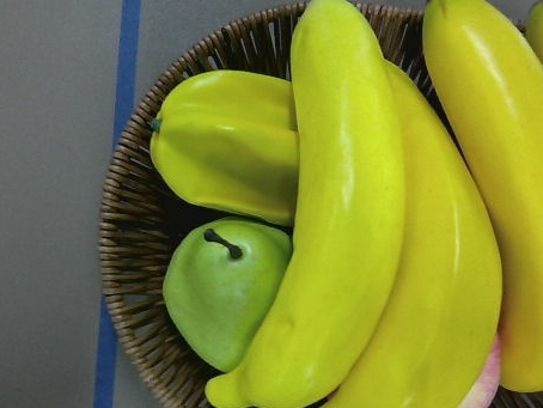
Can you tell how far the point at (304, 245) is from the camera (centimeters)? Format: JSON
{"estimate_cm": 20.8}

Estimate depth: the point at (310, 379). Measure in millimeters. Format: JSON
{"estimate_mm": 202}

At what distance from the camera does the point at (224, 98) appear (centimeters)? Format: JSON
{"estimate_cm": 23.9}

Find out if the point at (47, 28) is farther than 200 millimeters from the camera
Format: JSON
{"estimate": true}

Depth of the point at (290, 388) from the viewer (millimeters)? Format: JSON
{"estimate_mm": 204}

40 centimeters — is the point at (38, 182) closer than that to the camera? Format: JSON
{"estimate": true}

